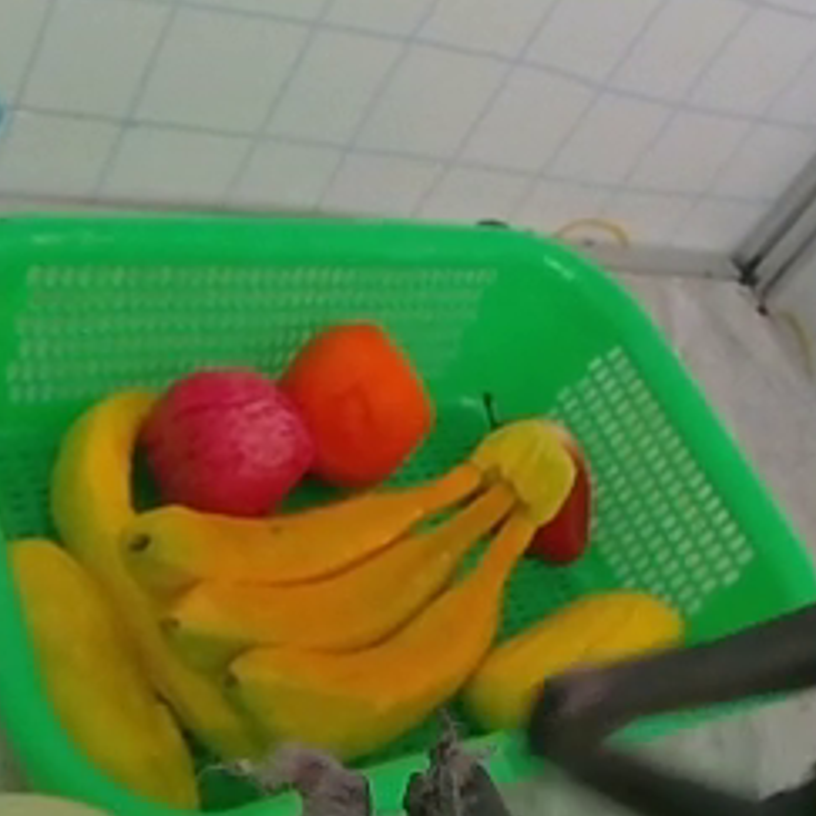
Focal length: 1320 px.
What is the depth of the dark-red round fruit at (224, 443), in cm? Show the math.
Actual size ≈ 7.1 cm
Endpoints: (139, 443), (310, 443)
Size in the image = 310 − 139 = 171 px
Depth = focal length × actual size ÷ size in the image = 1320 × 7.1 ÷ 171 = 54.8 cm
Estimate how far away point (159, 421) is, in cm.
55.1
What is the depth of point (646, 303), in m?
0.872
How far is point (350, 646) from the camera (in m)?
0.522
